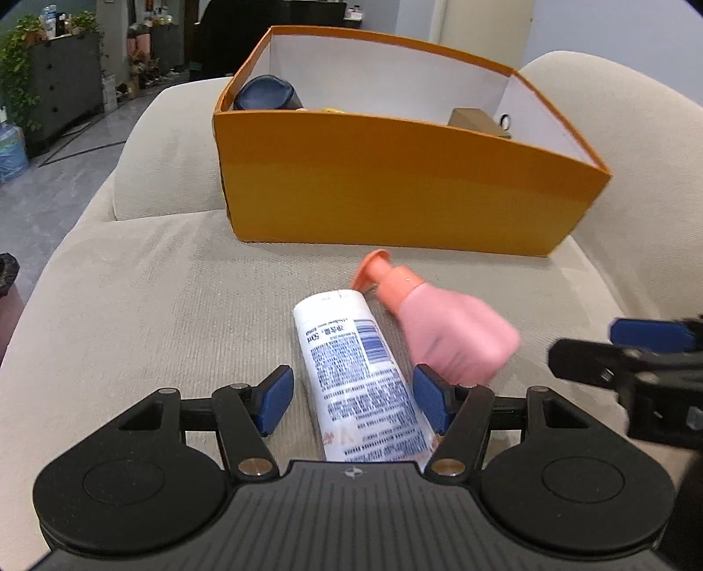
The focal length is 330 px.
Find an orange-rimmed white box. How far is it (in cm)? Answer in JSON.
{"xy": [377, 173], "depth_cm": 19.6}
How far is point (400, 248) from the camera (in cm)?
26.1
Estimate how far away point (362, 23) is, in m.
1.81
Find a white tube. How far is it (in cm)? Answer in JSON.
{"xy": [369, 417], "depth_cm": 12.5}
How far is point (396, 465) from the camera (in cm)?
6.1
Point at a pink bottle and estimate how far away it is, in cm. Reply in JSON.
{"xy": [452, 332], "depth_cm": 14.5}
